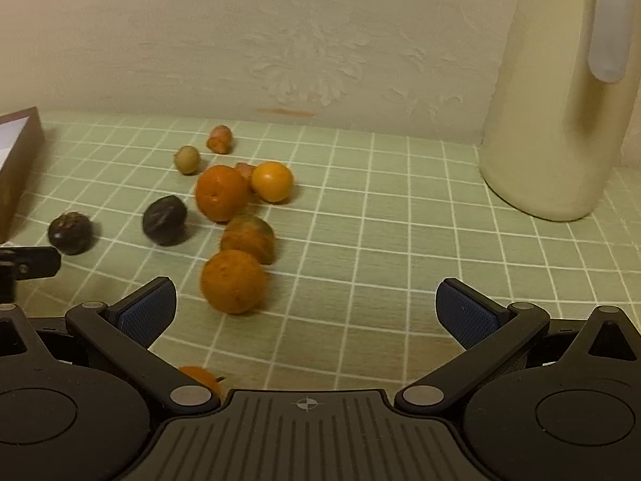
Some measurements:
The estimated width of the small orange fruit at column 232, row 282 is 39 mm.
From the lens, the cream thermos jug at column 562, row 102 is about 249 mm away.
